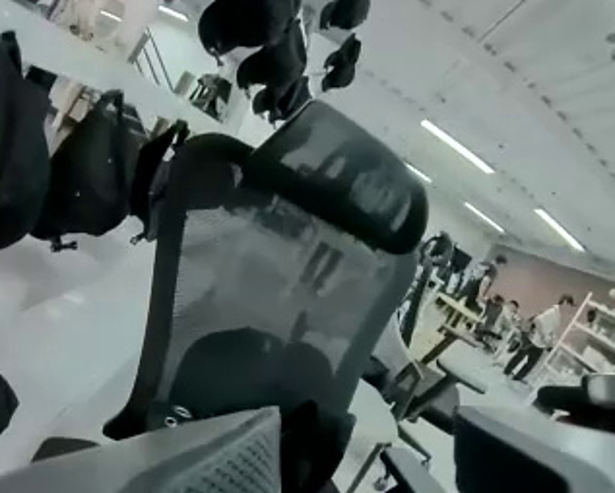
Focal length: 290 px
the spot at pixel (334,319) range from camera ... 0.58 meters
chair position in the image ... (278,272)
